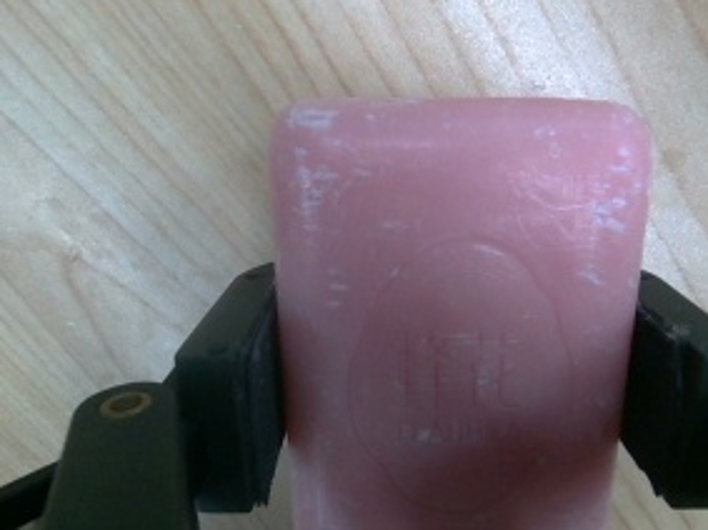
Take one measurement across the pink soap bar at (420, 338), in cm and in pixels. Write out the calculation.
Real size ≈ 4.5 cm
Edge pixels: (283, 338), (629, 338)
Size in pixels = 629 - 283 = 346 px
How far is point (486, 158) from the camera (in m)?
0.06
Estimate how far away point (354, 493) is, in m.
0.07
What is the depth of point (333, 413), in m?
0.07
